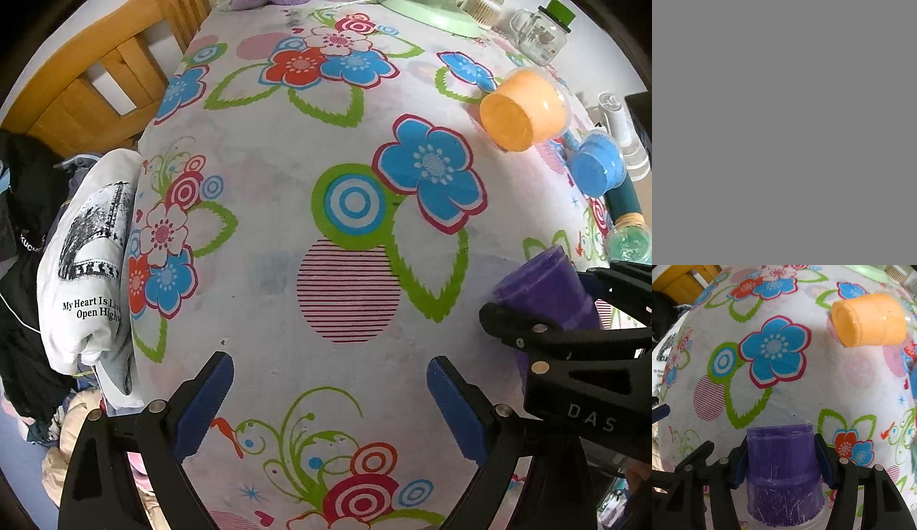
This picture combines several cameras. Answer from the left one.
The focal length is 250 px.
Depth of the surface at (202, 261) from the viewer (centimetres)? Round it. 14
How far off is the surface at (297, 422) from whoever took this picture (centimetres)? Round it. 13
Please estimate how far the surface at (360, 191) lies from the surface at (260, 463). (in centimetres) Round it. 18
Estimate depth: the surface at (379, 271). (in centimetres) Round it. 14
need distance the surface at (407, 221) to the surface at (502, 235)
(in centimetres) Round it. 8
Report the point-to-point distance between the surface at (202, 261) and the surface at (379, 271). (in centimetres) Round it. 10
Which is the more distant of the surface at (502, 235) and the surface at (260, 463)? surface at (502, 235)
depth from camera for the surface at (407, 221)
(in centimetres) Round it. 14
